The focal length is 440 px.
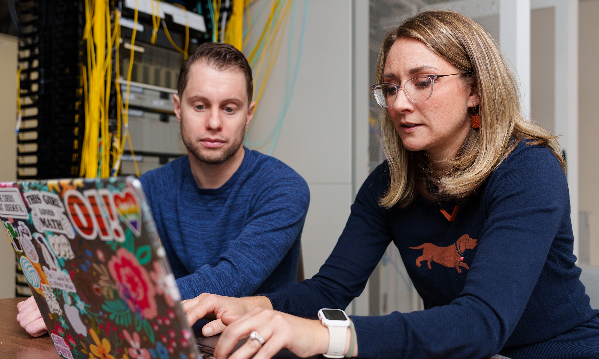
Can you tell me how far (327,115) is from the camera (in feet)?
6.89

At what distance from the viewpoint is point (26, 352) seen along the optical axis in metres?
0.68

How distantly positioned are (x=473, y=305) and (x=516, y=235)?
15 cm

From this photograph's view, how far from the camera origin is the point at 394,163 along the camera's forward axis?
43.9 inches

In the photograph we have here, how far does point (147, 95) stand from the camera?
6.59 feet

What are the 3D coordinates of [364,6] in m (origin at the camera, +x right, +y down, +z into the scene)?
(0.29, -0.77, 1.98)

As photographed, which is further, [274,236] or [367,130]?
[367,130]

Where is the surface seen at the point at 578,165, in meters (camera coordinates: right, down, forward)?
(2.54, -0.13, 4.02)

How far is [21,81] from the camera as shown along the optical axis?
71.7 inches

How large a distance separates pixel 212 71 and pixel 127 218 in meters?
0.98

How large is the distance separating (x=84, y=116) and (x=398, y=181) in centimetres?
135

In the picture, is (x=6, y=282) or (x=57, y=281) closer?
(x=57, y=281)

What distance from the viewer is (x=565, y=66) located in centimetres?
243

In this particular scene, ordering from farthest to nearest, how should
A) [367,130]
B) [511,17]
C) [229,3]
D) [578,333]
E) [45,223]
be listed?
[229,3]
[367,130]
[511,17]
[578,333]
[45,223]

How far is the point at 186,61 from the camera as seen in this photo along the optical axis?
1.34 m

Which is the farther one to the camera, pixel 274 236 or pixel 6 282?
pixel 6 282

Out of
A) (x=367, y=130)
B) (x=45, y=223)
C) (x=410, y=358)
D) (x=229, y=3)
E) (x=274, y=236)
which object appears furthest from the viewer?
(x=229, y=3)

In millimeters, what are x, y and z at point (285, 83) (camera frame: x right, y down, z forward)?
(-71, -495, 2285)

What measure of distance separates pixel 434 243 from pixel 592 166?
377 cm

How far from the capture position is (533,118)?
235 cm

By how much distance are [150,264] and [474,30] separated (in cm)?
86

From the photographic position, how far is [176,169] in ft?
4.64

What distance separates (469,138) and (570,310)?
0.40 metres
